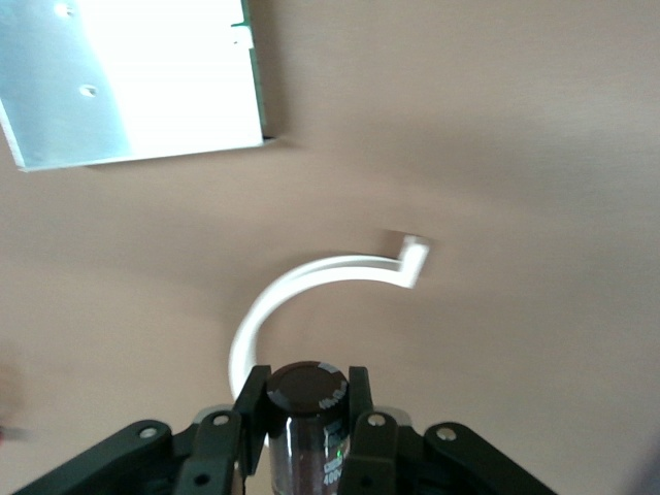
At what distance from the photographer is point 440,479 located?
10.4 centimetres

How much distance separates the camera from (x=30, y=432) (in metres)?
0.33

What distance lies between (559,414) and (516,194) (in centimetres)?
16.3

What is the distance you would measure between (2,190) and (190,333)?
0.15 metres

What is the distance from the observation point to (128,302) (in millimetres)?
274

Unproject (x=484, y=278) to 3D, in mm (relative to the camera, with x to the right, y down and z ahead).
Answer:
(93, 17, 246)

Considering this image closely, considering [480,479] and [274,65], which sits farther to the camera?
[274,65]

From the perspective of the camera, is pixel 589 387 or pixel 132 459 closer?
pixel 132 459

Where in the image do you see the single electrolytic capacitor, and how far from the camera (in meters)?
[306,387], 0.139 meters

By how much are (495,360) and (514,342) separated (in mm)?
17

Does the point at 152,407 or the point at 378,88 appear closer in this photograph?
the point at 378,88

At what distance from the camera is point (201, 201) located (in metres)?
0.24

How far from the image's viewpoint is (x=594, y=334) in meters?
0.25

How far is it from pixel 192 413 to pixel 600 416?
295 mm

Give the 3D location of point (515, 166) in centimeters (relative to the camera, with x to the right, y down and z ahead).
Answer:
(10.1, -4.8, 22.2)

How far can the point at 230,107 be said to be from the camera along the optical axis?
186mm

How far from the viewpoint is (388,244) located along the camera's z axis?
0.24 m

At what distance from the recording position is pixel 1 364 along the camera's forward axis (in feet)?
0.99
